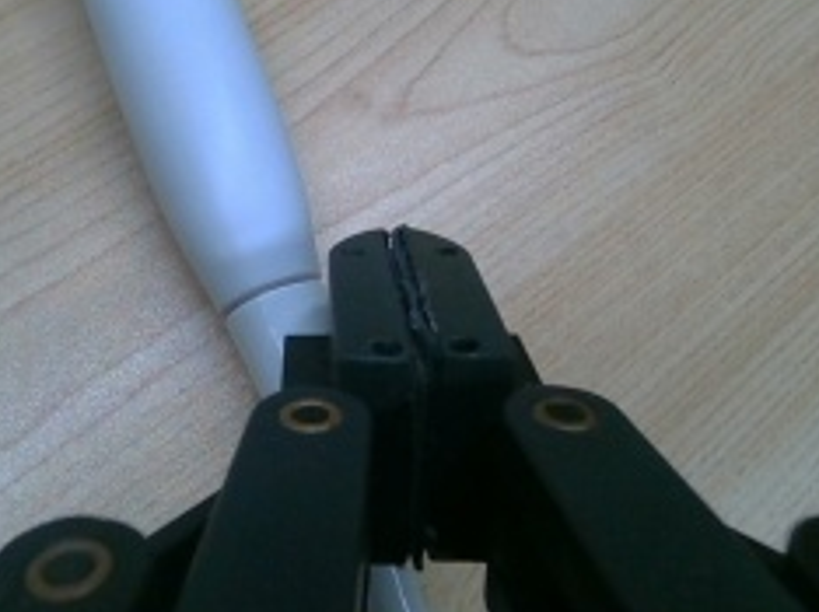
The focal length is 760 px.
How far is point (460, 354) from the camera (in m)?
0.08
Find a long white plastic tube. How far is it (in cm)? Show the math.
Location: (173, 78)
Edge pixels: (132, 119), (260, 72)
Size in the image = sqrt((260 - 132)**2 + (119 - 72)**2) = 136 px
Real size ~ 2.2 cm
Depth = focal length * real size / size in the image = 760 * 2.2 / 136 = 12.3 cm
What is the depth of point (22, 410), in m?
0.12
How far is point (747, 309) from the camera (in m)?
0.14
